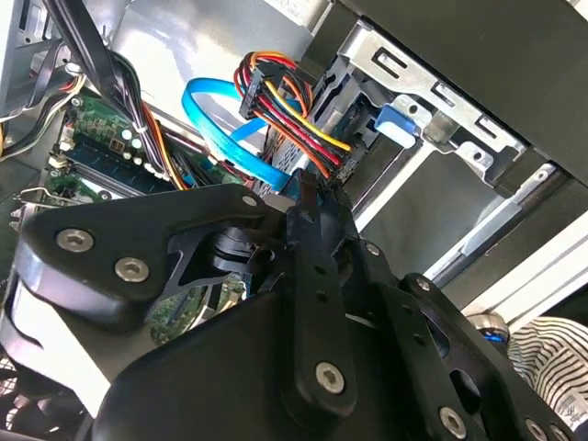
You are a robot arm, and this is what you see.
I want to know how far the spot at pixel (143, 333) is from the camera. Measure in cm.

7.3

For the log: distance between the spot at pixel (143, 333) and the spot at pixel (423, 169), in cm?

22.9

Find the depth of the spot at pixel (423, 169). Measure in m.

0.258

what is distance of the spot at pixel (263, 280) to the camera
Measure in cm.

11.1

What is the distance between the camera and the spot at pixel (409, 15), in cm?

11.0

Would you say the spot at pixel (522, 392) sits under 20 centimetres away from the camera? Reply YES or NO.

YES

